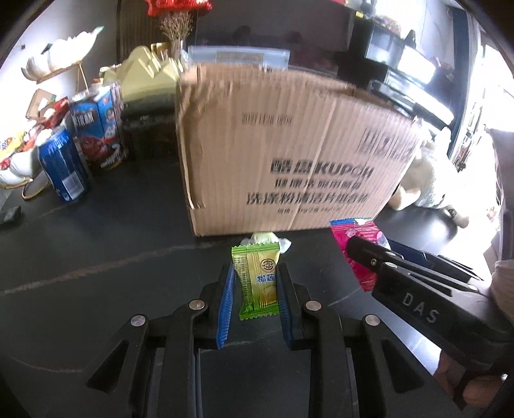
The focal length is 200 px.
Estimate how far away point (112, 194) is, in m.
0.230
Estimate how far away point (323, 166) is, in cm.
15.2
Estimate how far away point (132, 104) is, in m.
0.254
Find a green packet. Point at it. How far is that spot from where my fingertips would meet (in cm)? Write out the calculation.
Where the fingertips would meet: at (254, 270), depth: about 13.1 cm
Green packet: at (256, 261), depth: about 11.8 cm
Ahead = object depth - fingertip depth = 11.8 - 13.1 = -1.3 cm
Right of the fingertips: about 0.1 cm
Down from the fingertips: about -0.8 cm
Straight-line distance = sqrt(ahead^2 + right^2 + down^2) = sqrt((-1.3)^2 + 0.1^2 + (-0.8)^2) = 1.5 cm
